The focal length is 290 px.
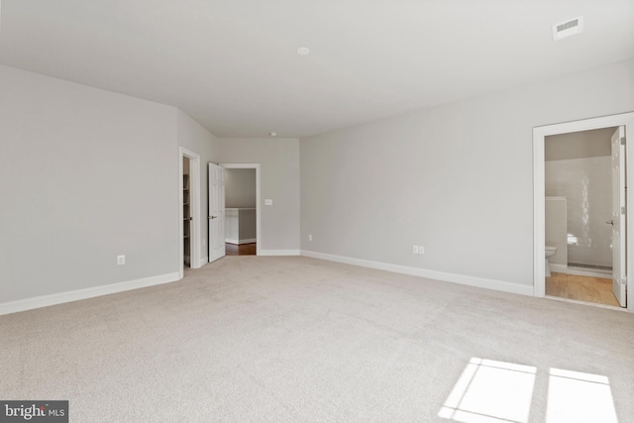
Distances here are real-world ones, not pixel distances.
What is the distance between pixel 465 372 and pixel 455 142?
322 cm

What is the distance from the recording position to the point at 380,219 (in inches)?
201

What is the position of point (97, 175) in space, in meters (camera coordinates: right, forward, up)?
(-2.76, 3.70, 0.45)

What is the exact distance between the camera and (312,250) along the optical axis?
6.30 meters

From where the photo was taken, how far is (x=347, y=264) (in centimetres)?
560

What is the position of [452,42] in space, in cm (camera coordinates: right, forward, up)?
(122, 264, 152)

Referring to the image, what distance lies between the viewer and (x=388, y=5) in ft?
7.03

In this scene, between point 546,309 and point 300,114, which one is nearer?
point 546,309

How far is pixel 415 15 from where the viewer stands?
7.43 feet

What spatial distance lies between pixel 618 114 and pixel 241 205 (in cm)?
822

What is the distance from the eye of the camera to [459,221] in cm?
418

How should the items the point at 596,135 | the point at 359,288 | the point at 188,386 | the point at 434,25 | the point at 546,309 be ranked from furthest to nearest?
the point at 596,135
the point at 359,288
the point at 546,309
the point at 434,25
the point at 188,386

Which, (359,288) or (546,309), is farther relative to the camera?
(359,288)

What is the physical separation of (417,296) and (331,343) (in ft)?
5.40

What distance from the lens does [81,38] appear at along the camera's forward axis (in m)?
2.54

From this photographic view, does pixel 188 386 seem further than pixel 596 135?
No

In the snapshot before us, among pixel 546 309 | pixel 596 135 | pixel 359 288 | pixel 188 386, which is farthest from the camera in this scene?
pixel 596 135

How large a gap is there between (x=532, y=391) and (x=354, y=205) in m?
4.01

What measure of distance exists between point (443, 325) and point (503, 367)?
72 cm

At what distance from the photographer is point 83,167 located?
3.58 m

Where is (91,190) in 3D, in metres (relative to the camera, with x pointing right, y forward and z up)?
(-2.80, 3.65, 0.26)

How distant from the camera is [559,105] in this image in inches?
133

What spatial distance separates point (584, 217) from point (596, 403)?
4373 mm
